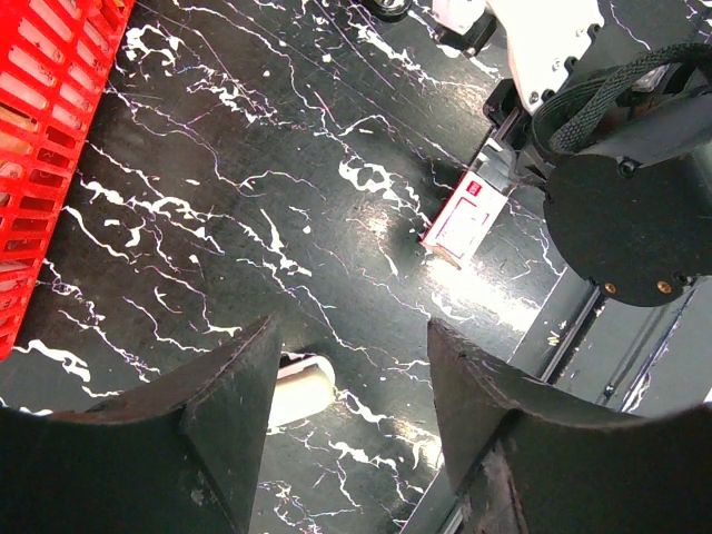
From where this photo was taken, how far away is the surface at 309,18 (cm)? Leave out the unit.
34.0
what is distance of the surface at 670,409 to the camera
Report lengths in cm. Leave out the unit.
36.3
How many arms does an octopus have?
An octopus has eight arms.
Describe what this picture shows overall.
A robot's dark gripper fingers reach in from the bottom over a black surface with white marble-like veins. Near the upper right, part of another robot arm sits close to a small red and white box, and a red plastic basket is at the left edge. A rounded cream-coloured object is partly hidden behind the left finger.
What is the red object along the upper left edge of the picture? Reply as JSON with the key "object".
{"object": "plastic basket"}
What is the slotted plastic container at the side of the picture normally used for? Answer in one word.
Storage
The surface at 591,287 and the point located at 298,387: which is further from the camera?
surface at 591,287
